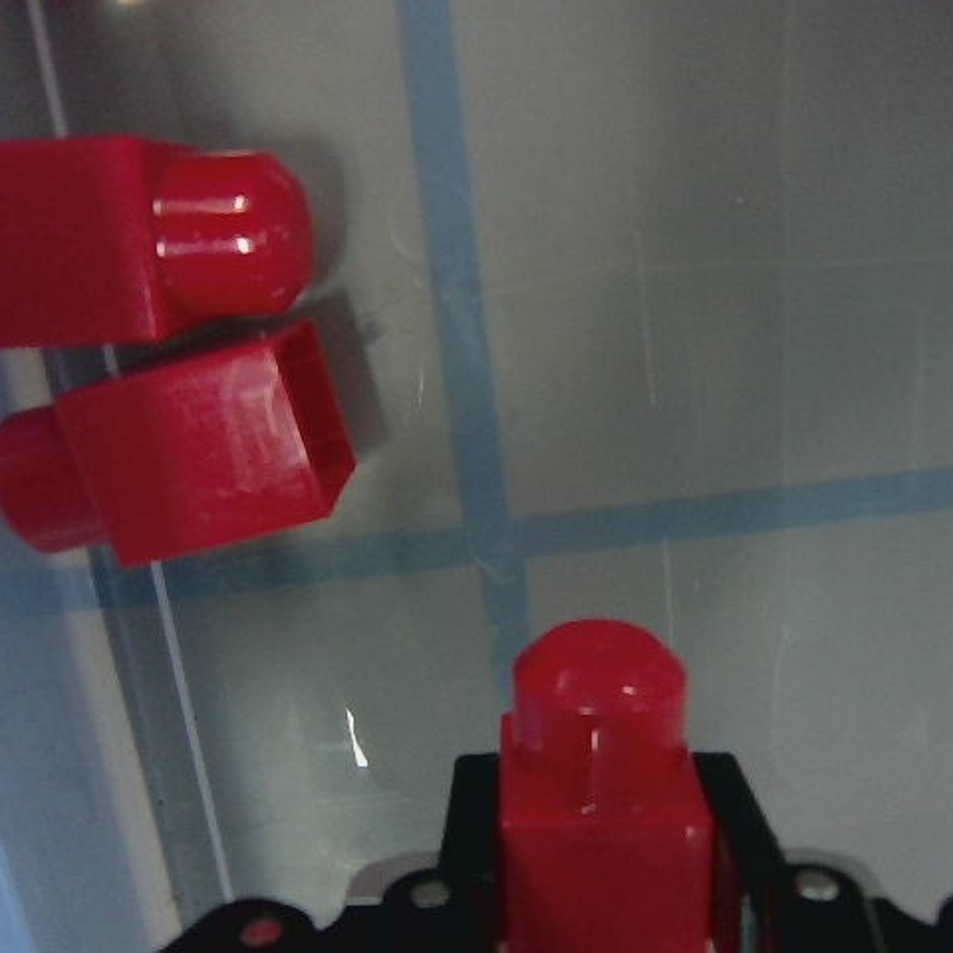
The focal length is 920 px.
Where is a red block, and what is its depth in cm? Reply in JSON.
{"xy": [106, 239], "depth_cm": 14.1}
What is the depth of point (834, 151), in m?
0.181
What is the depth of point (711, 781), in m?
0.144
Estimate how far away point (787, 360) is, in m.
0.192
